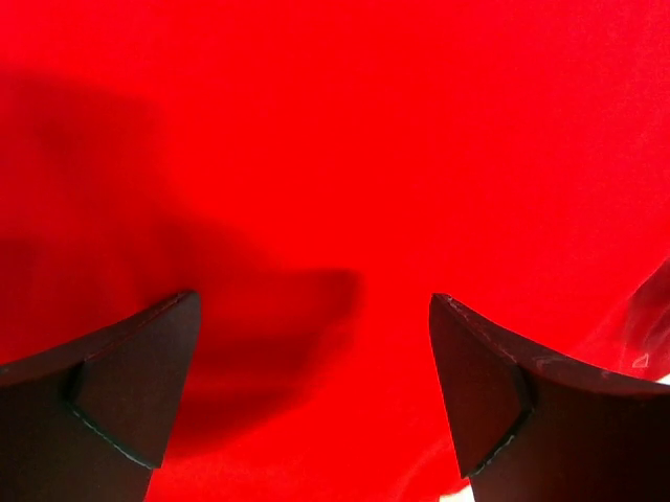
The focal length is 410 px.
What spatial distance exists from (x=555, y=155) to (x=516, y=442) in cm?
15.4

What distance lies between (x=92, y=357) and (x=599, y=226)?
0.827ft

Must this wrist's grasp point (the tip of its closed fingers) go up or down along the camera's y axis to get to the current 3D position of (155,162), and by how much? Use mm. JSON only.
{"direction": "up", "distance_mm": 44}

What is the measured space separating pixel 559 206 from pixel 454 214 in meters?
0.069

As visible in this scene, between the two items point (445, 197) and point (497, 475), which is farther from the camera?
point (445, 197)

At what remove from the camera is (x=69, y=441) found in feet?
0.250

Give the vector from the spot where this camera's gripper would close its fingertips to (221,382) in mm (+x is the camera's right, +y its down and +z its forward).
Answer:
(-36, 33, 12)

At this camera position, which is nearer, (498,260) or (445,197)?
(445,197)

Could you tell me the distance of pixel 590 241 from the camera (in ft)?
0.763

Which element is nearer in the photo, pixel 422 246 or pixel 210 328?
pixel 210 328

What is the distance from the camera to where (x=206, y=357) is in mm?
154

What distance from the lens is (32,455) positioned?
0.222 feet

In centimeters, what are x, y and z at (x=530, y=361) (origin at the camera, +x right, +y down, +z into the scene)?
(4.1, 2.2, 8.3)

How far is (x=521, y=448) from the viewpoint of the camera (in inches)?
3.02

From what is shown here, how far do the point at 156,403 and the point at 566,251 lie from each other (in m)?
0.216

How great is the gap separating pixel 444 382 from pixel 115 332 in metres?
0.096

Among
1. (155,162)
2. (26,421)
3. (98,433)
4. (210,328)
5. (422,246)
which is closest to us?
(26,421)

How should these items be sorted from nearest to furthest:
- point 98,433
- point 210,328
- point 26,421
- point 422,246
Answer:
point 26,421
point 98,433
point 210,328
point 422,246

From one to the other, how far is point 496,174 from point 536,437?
0.418 ft

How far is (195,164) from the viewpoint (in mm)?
124

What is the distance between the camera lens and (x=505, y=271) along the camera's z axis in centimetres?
20.6

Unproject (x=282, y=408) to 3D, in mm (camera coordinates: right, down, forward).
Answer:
(-20, 68, 182)

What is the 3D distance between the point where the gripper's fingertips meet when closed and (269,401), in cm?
5.7

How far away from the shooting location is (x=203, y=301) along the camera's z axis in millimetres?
144

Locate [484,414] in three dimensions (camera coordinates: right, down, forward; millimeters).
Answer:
(37, 38, 96)

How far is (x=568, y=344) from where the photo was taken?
0.905ft

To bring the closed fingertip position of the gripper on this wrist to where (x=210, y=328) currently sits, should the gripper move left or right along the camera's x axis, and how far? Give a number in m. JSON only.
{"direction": "left", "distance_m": 0.037}
